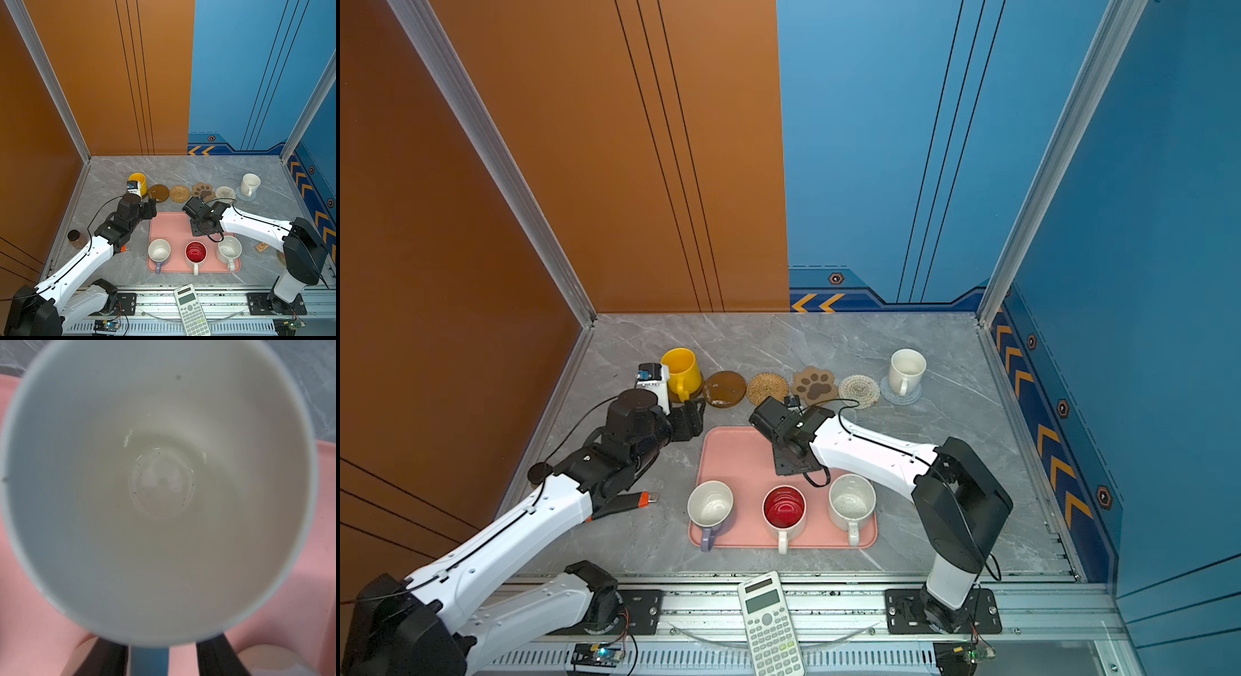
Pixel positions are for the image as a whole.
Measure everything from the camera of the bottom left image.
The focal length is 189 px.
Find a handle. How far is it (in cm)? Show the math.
Position in the image: (148, 660)
Edge pixels: (131, 661), (168, 661)
Size in pixels = 168 − 131 = 37 px
Physical size ≈ 1.3 cm
Depth = focal length × physical size ÷ size in pixels = 189 × 1.3 ÷ 37 = 6.6 cm
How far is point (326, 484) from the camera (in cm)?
15.3
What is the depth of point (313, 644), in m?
0.166
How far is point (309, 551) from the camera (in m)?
0.158
